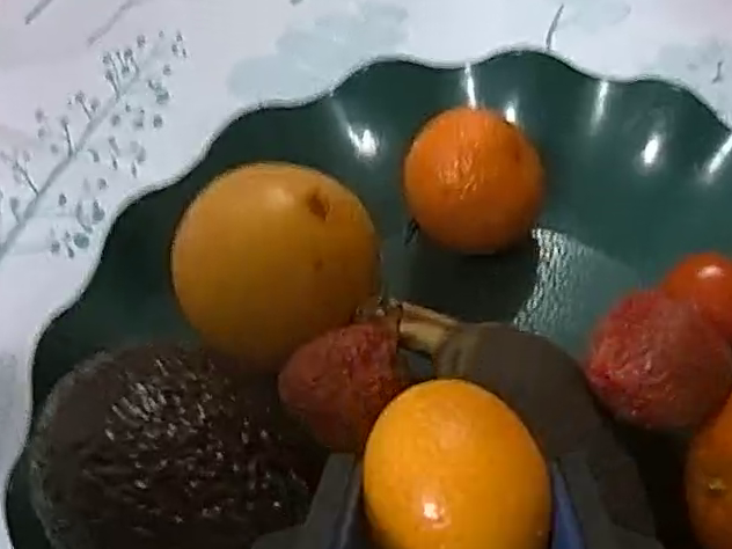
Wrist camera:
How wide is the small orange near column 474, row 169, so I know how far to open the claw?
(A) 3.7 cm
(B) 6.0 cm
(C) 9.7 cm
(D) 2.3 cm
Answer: A
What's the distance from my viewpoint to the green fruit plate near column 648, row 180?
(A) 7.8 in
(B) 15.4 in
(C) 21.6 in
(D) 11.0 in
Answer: A
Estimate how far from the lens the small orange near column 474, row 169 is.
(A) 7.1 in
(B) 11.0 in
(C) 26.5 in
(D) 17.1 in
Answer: A
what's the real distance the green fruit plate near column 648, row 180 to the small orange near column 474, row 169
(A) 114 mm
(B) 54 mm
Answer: B
